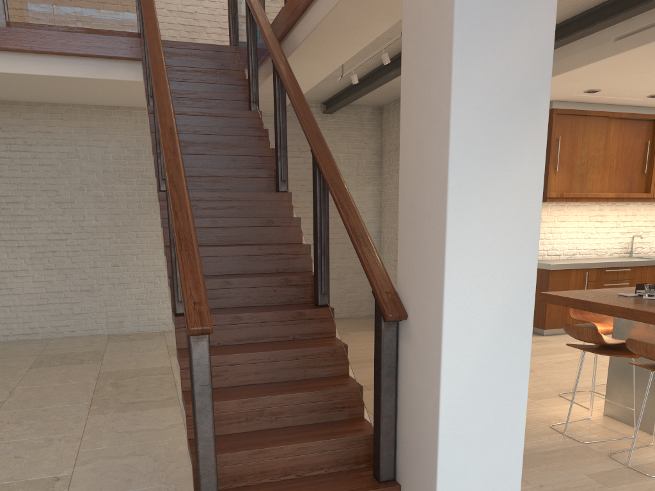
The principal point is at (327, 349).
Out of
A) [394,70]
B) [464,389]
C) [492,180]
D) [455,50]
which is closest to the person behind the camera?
[455,50]

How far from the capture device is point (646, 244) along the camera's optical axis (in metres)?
7.99

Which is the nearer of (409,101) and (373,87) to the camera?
(409,101)

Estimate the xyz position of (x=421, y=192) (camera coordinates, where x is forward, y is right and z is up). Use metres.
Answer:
(2.37, 0.40, 0.67)

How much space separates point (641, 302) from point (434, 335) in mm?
2089

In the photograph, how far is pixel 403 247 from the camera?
2580mm

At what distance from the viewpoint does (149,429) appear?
4034mm

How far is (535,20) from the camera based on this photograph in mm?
2135

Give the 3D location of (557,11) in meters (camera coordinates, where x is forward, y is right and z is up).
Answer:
(4.37, 1.80, 2.65)

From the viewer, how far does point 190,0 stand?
6.90 m

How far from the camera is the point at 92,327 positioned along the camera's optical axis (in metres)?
7.36

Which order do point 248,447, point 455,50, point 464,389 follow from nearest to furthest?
point 455,50, point 464,389, point 248,447

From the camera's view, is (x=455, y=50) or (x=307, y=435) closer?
(x=455, y=50)

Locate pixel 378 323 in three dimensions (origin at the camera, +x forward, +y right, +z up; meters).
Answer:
(2.69, 0.25, 0.13)

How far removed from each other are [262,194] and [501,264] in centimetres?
243

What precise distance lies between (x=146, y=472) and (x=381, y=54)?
4.49 meters

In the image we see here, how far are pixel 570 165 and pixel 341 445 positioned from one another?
5.58m

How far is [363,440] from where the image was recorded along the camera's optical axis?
9.76ft

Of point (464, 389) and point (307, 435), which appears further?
point (307, 435)

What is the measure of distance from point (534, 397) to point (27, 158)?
6340mm

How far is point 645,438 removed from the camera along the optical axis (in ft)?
12.4

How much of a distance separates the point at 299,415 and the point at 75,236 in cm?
530

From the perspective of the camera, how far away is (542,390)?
4853 millimetres
